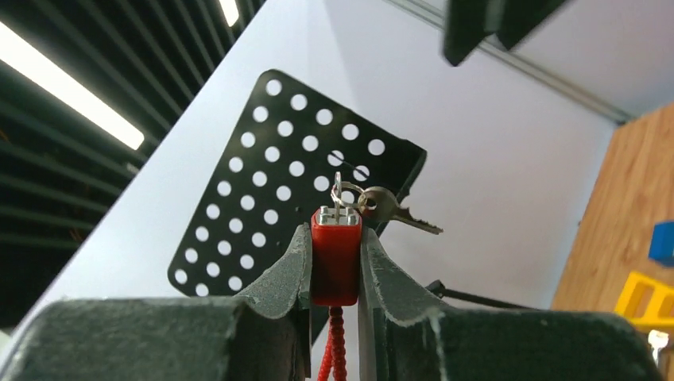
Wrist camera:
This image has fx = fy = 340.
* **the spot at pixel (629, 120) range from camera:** 845 millimeters
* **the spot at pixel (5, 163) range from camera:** 1736 millimeters
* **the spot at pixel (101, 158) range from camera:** 2198 millimeters
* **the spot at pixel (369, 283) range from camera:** 94 millimeters
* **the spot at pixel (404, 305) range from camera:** 75 millimeters
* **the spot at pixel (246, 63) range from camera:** 840 millimeters
